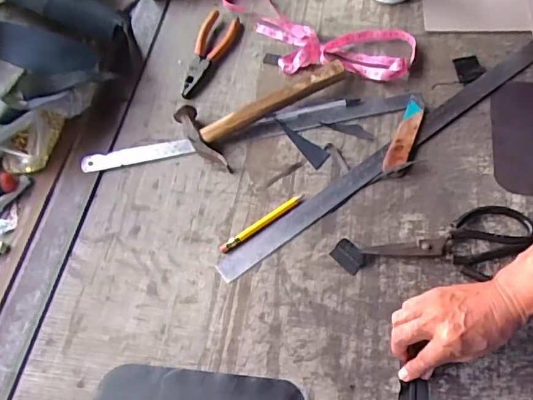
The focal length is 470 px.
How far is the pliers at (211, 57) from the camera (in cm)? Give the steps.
Opposite edges: (237, 17), (183, 98)
True span parallel to the image plane ~ 14.7 cm
Span in pixels = sqrt((237 - 183)**2 + (98 - 17)**2) = 97 px
Distance from the camera = focal length * true span / span in pixels = 470 * 14.7 / 97 = 71.2 cm
